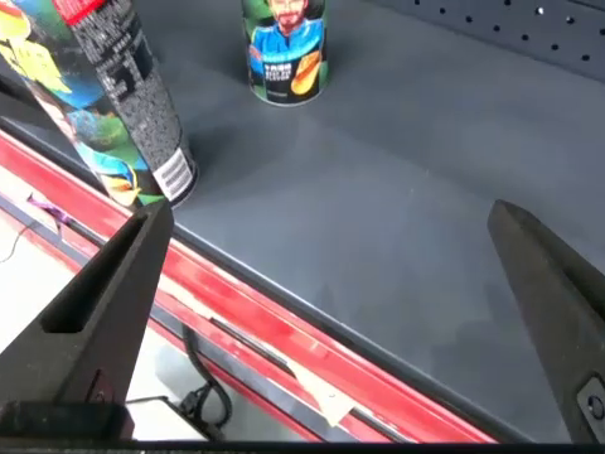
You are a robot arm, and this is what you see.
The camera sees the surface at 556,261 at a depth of 0.09 m.
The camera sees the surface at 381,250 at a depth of 0.27 m.
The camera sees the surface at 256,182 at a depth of 0.30 m.
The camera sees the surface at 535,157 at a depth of 0.30 m.
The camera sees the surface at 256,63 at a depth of 0.30 m.
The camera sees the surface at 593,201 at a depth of 0.28 m.
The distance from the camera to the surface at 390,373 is 0.23 m.
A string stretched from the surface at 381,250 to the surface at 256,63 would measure 0.16 m.
